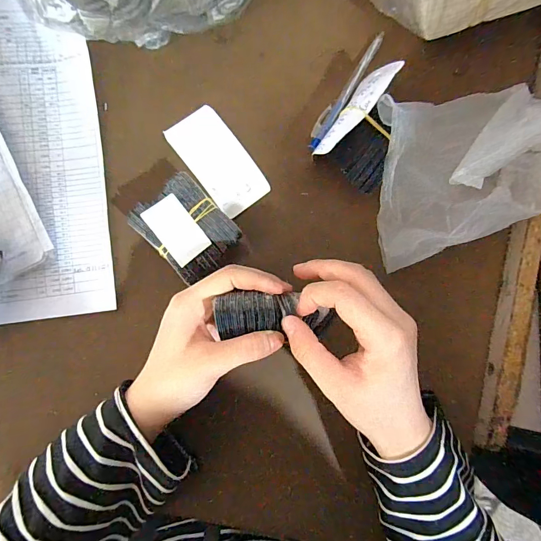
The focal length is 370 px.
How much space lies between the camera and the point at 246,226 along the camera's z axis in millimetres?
337

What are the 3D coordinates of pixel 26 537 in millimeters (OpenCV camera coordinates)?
(-162, 177, 245)

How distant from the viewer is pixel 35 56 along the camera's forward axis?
1.089 feet

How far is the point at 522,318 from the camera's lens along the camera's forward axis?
33.1 cm

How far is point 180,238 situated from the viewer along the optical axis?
0.963 ft

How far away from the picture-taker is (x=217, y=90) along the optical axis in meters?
0.348

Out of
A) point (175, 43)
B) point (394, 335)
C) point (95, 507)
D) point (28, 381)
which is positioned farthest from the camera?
point (175, 43)

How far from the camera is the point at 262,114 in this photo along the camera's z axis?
35.1 cm

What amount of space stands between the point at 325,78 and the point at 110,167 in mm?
219

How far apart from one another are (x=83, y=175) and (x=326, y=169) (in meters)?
0.216

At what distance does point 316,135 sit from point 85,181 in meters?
0.212

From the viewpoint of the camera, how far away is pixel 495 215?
1.031 ft

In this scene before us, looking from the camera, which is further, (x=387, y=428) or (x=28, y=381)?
(x=28, y=381)

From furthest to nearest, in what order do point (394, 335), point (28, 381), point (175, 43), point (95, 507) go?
point (175, 43), point (28, 381), point (95, 507), point (394, 335)

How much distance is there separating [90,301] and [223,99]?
8.65 inches

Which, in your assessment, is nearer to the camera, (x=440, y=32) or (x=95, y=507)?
(x=95, y=507)

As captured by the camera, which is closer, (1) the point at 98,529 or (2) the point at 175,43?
(1) the point at 98,529

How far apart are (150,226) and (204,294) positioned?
0.245 ft

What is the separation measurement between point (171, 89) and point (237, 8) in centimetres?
9.1

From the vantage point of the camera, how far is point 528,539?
104.8cm

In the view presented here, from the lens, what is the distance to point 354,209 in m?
0.340

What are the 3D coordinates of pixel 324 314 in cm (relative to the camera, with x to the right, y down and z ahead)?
(3.9, 3.1, 26.3)

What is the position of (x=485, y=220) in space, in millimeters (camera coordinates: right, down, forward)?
(183, -43, 314)
